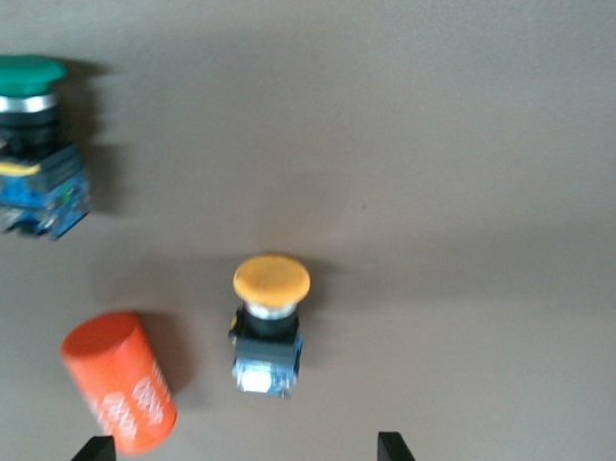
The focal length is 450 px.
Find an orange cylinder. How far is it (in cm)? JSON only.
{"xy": [109, 359], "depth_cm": 24.9}
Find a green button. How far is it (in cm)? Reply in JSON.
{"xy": [10, 76], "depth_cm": 18.1}
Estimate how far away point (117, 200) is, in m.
0.238
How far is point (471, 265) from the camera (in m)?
0.227
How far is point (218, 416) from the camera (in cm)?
31.7
